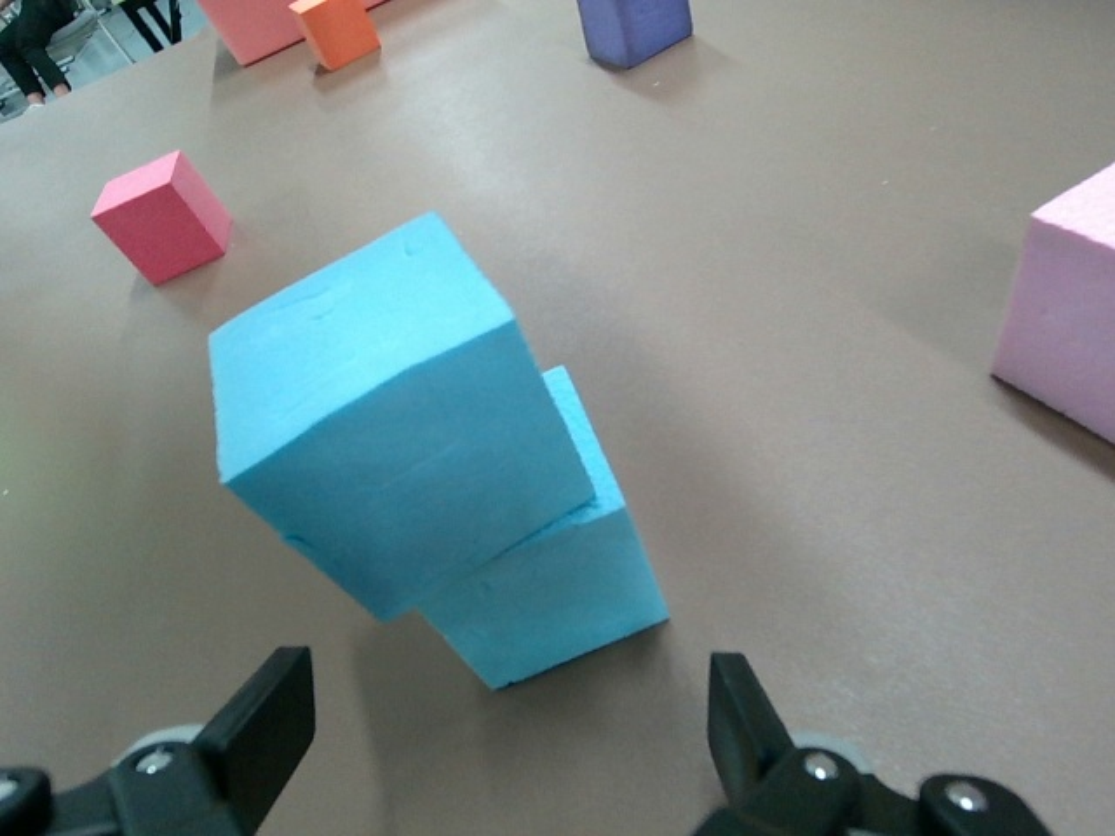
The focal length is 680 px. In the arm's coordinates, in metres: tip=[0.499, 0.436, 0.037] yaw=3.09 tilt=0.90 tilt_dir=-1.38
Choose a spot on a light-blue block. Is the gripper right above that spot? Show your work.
Light-blue block: pixel (392, 434)
Spot straight below the gripper: (571, 727)
Gap right in the picture ≈ -0.002 m
Gap up in the picture ≈ 0.020 m
Picture right, in the arm's axes = (cos(yaw), sin(yaw)) = (cos(3.09), sin(3.09)) = (-0.999, 0.052)
Picture up, in the arm's axes = (-sin(yaw), cos(yaw)) = (-0.052, -0.999)
Move = gap right × picture right + gap up × picture up = -0.002 × (-0.999, 0.052) + 0.020 × (-0.052, -0.999) = (0.001, -0.020) m
Target = tip + move = (0.499, 0.436) + (0.001, -0.020) = (0.500, 0.416) m
Distance to move = √(0.001² + (-0.020)²) = 0.02002 m
Lined up (within 0.02 m)? 0.02002 ≥ 0.02, so no
